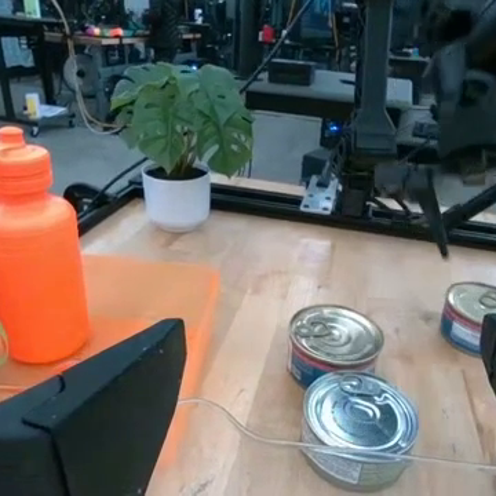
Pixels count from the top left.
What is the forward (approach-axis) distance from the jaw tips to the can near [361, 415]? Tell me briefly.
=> 17.1 centimeters in the pointing direction.
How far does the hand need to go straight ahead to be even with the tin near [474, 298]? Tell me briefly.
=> 33.3 centimeters in the pointing direction.
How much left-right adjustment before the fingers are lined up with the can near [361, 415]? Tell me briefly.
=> 4.2 centimeters right to line up with the can near [361, 415].
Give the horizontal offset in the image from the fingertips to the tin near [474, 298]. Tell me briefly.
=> Looks like 18.5 centimeters right.
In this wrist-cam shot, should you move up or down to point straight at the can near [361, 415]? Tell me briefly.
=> Down, in the image.
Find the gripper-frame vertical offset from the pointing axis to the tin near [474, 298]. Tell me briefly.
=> You'd move 15.2 centimeters down.
